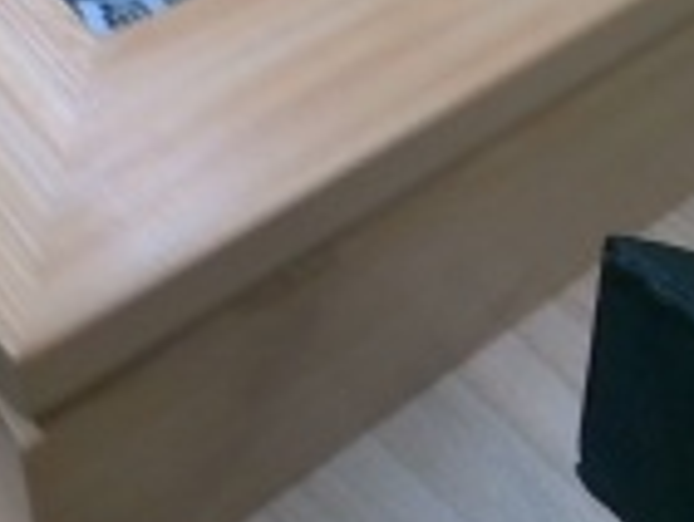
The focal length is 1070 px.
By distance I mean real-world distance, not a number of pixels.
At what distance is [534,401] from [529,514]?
0.02 metres

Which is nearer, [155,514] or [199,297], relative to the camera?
[199,297]

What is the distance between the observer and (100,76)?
98mm

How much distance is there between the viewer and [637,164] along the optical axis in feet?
0.56

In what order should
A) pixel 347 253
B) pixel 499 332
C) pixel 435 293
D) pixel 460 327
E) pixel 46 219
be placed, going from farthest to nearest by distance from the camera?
pixel 499 332, pixel 460 327, pixel 435 293, pixel 347 253, pixel 46 219

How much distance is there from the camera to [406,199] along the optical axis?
11.4 centimetres

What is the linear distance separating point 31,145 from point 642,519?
0.06m

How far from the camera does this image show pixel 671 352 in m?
0.09

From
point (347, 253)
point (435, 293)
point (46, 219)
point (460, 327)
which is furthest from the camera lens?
point (460, 327)

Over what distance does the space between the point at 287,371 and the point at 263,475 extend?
0.106ft

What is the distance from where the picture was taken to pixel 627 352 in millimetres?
97

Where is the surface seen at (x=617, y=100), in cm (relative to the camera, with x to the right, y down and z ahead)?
(3.3, -2.0, 14.0)

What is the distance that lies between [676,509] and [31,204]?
58mm

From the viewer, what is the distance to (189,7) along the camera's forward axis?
10.4cm

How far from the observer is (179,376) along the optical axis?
106mm

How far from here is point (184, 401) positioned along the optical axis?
111mm

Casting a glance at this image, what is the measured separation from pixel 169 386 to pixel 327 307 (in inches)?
0.89

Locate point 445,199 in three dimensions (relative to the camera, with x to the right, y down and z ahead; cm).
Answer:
(1.0, -0.7, 12.2)

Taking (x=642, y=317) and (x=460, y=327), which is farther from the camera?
(x=460, y=327)

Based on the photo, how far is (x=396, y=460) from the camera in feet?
0.58

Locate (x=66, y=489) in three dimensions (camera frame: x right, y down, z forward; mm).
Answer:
(-28, 23, 106)

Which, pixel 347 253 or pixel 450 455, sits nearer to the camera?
pixel 347 253
